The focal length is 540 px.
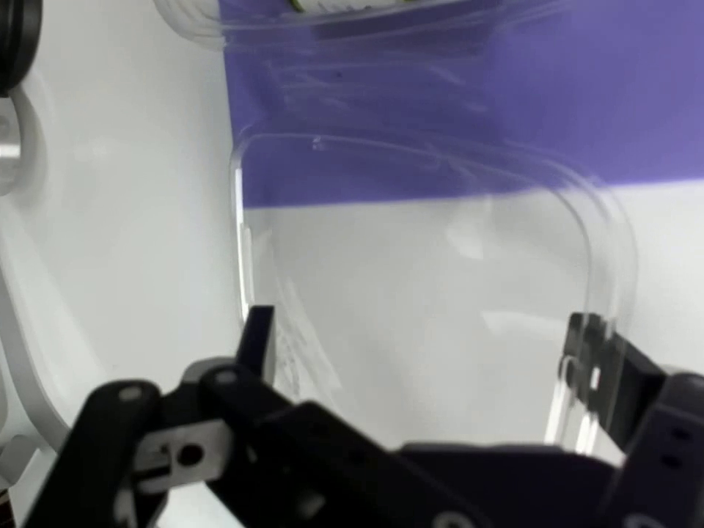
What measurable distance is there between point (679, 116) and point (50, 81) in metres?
0.373

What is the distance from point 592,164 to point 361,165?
9.1 centimetres

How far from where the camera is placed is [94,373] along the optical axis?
40.5cm

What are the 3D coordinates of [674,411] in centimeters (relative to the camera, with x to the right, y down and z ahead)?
(5.9, 2.7, 10.2)

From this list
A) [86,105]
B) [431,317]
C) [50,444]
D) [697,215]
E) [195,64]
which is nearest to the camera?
[697,215]

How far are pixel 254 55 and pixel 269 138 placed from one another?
39mm

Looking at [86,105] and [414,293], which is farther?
[86,105]

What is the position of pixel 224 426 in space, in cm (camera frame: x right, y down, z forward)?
(-2.6, 3.3, 10.7)

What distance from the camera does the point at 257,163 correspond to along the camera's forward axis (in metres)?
0.267

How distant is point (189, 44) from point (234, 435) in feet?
0.779

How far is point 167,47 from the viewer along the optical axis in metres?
0.289

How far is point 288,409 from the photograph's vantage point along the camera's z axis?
9.7 centimetres

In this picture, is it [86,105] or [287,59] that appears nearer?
[287,59]

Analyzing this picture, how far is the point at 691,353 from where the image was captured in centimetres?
17.8

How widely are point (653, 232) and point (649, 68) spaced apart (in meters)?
0.050

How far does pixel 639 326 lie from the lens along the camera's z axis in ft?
0.606

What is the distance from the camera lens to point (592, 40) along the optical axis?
0.176 meters

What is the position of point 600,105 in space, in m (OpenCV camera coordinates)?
(0.080, -0.051, 0.179)

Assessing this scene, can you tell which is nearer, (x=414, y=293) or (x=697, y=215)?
(x=697, y=215)

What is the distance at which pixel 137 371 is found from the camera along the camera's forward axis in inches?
14.57

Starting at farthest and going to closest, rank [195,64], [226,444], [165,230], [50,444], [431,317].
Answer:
[50,444] > [165,230] > [195,64] > [431,317] > [226,444]

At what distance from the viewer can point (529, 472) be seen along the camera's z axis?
0.093m

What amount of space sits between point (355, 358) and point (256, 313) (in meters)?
0.116
